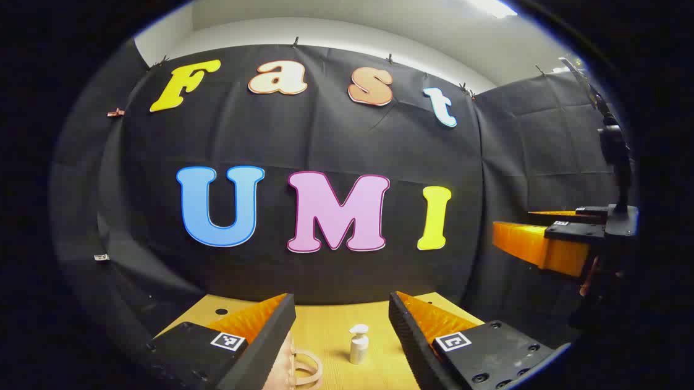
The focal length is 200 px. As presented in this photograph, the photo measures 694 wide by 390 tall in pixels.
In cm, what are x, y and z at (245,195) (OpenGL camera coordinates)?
(-35.1, 0.4, -62.8)

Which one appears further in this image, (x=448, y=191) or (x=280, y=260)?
(x=448, y=191)

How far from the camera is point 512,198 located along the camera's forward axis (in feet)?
2.527

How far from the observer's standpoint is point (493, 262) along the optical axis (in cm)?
76.3

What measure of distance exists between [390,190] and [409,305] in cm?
66.7

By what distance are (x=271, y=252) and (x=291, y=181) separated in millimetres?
297

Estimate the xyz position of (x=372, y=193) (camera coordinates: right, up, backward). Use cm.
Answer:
(9.2, 0.6, -72.7)

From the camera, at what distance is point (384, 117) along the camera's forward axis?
31.17 inches

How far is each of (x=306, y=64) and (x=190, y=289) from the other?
132.6cm

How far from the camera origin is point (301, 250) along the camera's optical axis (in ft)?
2.200

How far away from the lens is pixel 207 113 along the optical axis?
2.010 ft

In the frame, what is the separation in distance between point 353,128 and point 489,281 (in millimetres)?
1070

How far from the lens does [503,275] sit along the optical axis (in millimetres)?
696

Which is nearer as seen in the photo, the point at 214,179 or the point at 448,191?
the point at 214,179

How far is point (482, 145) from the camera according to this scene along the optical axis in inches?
37.78

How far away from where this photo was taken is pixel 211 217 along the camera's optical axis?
23.27 inches

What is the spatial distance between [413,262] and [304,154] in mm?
659

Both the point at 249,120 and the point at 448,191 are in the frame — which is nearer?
the point at 249,120

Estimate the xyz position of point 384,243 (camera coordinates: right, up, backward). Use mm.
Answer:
(142, -212, -740)

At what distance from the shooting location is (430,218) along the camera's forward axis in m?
0.798

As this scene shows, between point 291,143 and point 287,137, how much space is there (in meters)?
0.031
